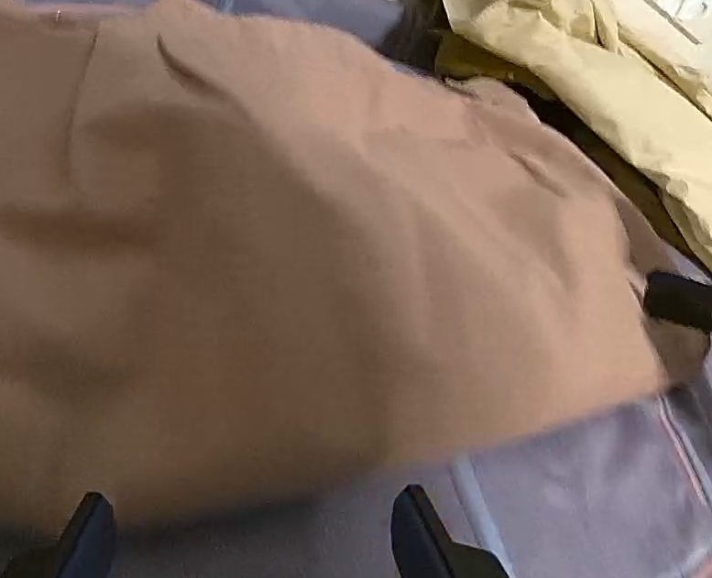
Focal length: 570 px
Question: Need to know the nearer one: the spot at pixel (436, 5) or the spot at pixel (485, 426).
Answer: spot at pixel (485, 426)

Question: Give the depth of the spot at pixel (32, 332) relative to the camera. Measure in millimeters. Leave out the unit.
Answer: 116

Question: What's the distance between the spot at pixel (436, 5) and the spot at pixel (51, 572), in millimeters? Leave out the unit.
Answer: 501

Question: Find the depth of the spot at pixel (696, 266). Measure in millimeters. Leave out the unit.
Answer: 458

Question: Please compare the spot at pixel (704, 526) and the spot at pixel (51, 572) and say which is nearer to the camera.
Answer: spot at pixel (51, 572)

Question: Estimate depth: the spot at pixel (524, 200). Measure in millimeters. Leave out the unit.
Answer: 248

